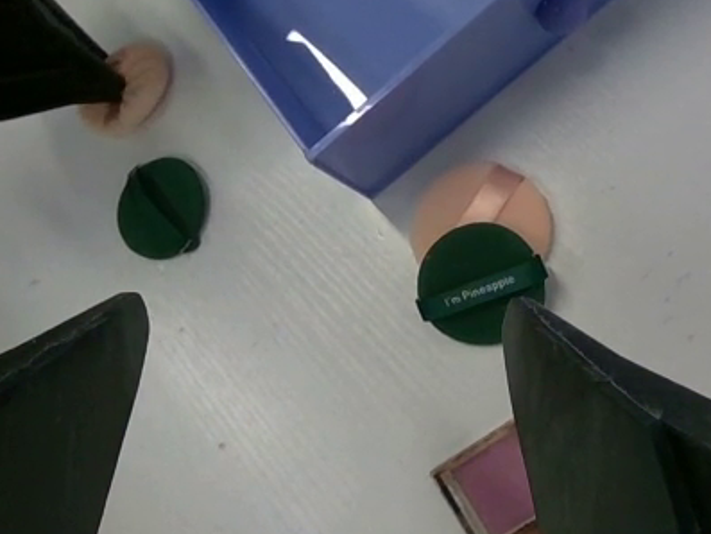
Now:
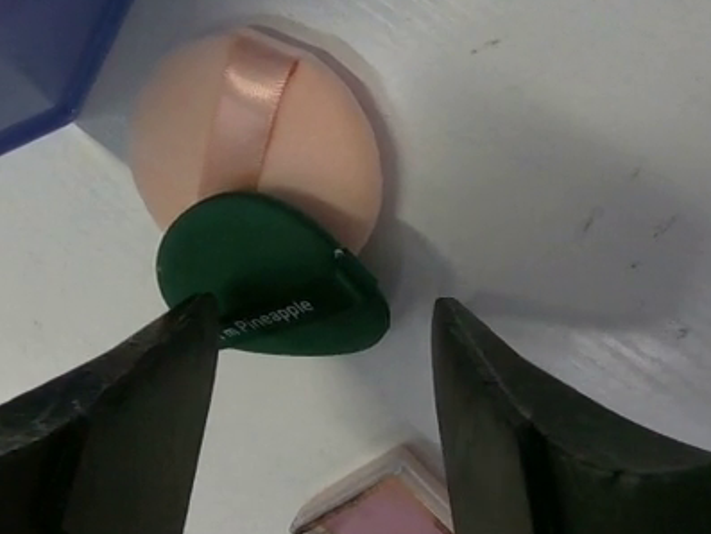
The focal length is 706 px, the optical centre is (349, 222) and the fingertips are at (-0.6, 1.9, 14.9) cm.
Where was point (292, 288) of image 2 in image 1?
[503, 269]
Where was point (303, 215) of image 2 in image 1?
[519, 237]
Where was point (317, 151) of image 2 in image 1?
[525, 216]
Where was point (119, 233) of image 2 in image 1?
[372, 267]
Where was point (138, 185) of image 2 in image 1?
[406, 235]
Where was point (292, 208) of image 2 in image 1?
[514, 232]
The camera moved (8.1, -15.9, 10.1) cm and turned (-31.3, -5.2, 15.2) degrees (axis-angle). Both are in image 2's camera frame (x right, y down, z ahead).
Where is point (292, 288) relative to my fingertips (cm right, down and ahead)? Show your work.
Match in image 1: (503, 269)
Lens distortion: small
Corrected for the turn = (503, 269) rotated by (31.3, 5.2, -15.2) degrees = (551, -208)
Disparity in y = -208 - 288 = -496 px
Pixels from centre = -208 - 222 = -430 px
Depth = (focal length × move down - pixels from centre × move ahead) / disparity = (706 × (-15.9) - (-430) × 10.1) / (-496) = (-11225.4 - (-4343)) / (-496) = -6882.4 / (-496) = 13.9 cm
Right of the camera = (x - centre x) × depth / focal length = (292 - 349) × 13.9 / 706 = -1.1 cm
Down from the camera = (y - centre y) × depth / focal length = (288 - 222) × 13.9 / 706 = 1.3 cm
Offset = (right, down, depth) - fingertips = (-1.1, 1.3, 13.9) - (-0.6, 1.9, 14.9) = (-0.5, -0.6, -1.0) cm
Between the fingers? maybe
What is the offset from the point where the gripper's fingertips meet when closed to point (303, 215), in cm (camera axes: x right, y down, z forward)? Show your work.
Match in image 1: (519, 237)
Lens distortion: small
Corrected for the turn = (519, 237) rotated by (31.3, 5.2, -15.2) degrees = (565, -258)
Disparity in y = -258 - 215 = -473 px
Pixels from centre = -258 - 222 = -480 px
Depth = (focal length × move down - pixels from centre × move ahead) / disparity = (706 × (-15.9) - (-480) × 10.1) / (-473) = (-11225.4 - (-4848)) / (-473) = -6377.4 / (-473) = 13.5 cm
Right of the camera = (x - centre x) × depth / focal length = (303 - 349) × 13.5 / 706 = -0.9 cm
Down from the camera = (y - centre y) × depth / focal length = (215 - 222) × 13.5 / 706 = -0.1 cm
Offset = (right, down, depth) - fingertips = (-0.9, -0.1, 13.5) - (-0.6, 1.9, 14.9) = (-0.3, -2.0, -1.4) cm
Between the fingers? no
